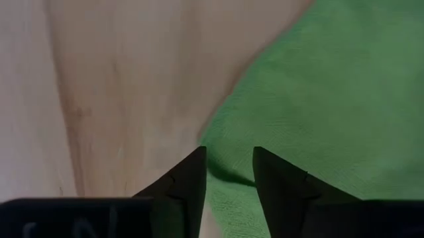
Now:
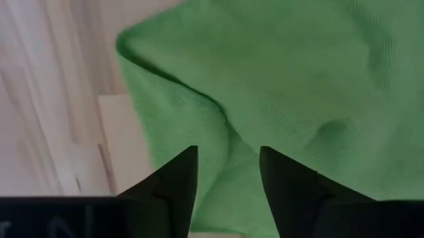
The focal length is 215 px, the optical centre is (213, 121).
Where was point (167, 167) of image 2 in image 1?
on the gripper
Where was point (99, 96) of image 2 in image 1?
out of view
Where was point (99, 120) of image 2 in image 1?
out of view
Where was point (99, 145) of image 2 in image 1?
out of view
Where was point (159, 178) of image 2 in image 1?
on the gripper
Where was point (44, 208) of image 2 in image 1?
on the gripper
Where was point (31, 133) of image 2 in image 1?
out of view
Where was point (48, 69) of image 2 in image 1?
out of view
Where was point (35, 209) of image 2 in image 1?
on the gripper
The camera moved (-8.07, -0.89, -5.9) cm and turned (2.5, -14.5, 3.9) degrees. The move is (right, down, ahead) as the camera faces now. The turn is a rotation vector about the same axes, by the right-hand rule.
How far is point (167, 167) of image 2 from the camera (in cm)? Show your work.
Same point in image 1: it moves with the camera, so can't triangulate
Depth ≈ 7.8 cm
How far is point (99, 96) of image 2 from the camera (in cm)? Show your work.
Same point in image 1: out of view, so can't triangulate
Depth ≈ 20.3 cm
